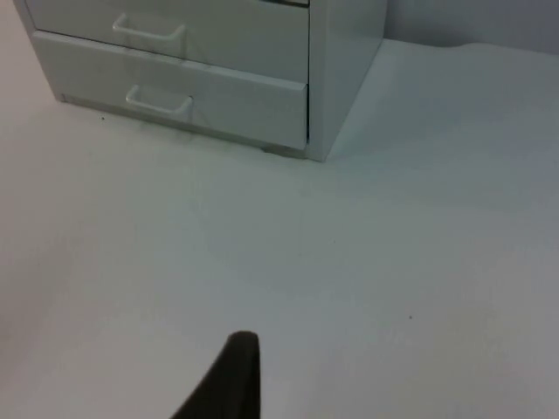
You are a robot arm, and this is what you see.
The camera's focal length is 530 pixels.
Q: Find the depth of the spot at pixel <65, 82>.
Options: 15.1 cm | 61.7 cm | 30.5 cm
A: 61.7 cm
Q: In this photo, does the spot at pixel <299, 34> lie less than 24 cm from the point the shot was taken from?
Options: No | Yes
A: No
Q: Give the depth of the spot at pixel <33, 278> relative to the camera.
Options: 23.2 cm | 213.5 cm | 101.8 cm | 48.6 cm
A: 48.6 cm
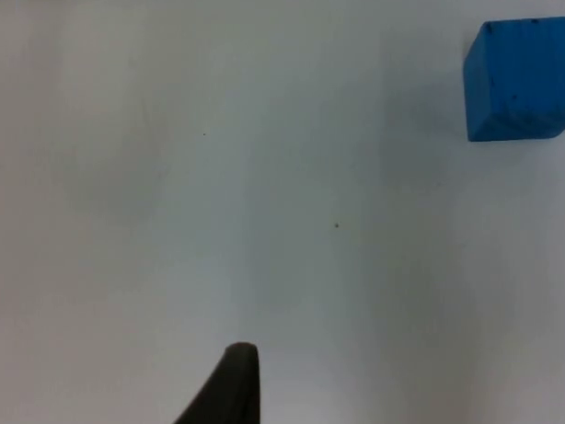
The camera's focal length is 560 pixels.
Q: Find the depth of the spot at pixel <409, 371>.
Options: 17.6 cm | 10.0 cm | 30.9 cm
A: 30.9 cm
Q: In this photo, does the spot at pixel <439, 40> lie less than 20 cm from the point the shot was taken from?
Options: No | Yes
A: No
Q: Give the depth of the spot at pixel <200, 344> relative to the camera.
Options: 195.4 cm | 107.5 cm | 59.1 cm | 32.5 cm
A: 32.5 cm
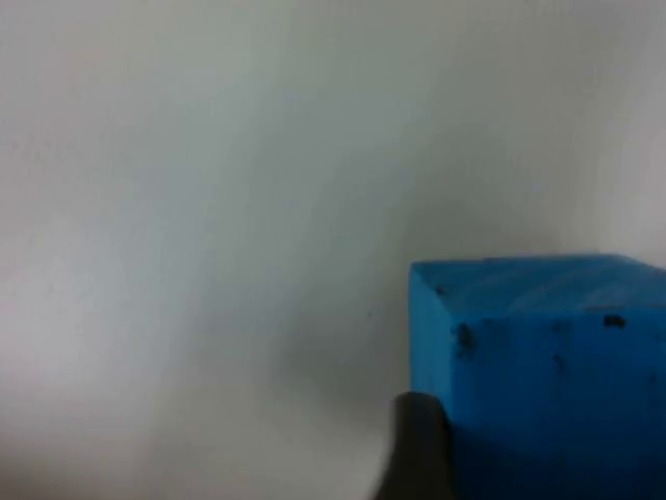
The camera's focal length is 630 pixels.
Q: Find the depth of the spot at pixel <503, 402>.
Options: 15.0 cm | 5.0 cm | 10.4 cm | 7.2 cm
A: 10.4 cm
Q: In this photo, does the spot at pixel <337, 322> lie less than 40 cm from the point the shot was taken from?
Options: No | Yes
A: Yes
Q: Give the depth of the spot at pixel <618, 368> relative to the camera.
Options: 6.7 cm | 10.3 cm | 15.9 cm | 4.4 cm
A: 10.3 cm
